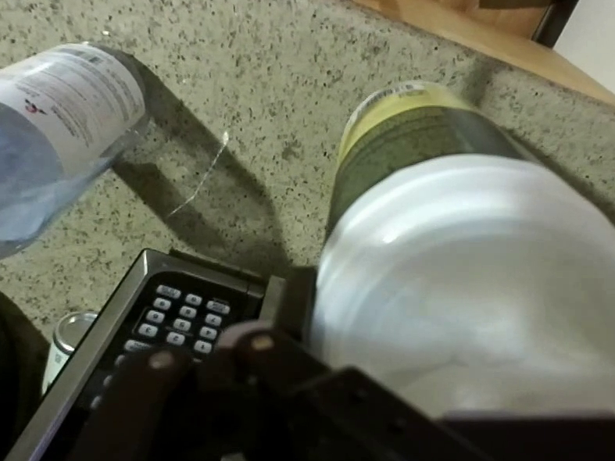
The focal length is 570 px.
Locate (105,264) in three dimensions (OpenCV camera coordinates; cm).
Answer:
(-17.6, 3.0, 52.3)

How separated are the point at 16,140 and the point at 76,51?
120 millimetres

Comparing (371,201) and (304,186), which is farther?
(304,186)

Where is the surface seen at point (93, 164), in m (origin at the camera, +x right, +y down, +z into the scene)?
(-0.124, -0.039, 0.349)

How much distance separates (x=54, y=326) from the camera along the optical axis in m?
0.560

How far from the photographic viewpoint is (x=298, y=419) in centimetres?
9.4

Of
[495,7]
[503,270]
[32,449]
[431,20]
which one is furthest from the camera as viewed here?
[495,7]

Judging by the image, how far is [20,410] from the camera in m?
0.611

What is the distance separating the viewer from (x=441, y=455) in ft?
0.248

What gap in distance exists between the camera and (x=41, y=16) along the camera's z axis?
42.5 centimetres

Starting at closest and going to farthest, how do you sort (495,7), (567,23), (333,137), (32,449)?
1. (32,449)
2. (333,137)
3. (567,23)
4. (495,7)

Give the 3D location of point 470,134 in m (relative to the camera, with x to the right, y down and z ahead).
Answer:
(0.048, -0.028, 0.165)

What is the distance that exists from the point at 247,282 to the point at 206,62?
0.175m

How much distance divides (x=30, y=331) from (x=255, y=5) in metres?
0.371

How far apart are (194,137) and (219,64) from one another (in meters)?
0.062

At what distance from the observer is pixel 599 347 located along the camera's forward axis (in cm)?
12.8

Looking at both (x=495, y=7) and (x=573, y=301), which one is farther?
(x=495, y=7)

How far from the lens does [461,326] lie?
0.129 m

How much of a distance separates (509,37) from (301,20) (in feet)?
2.503

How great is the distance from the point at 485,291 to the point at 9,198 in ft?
0.804

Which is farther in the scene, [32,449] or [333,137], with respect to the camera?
[333,137]

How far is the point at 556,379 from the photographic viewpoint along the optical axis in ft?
0.424

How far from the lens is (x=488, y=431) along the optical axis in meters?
0.091
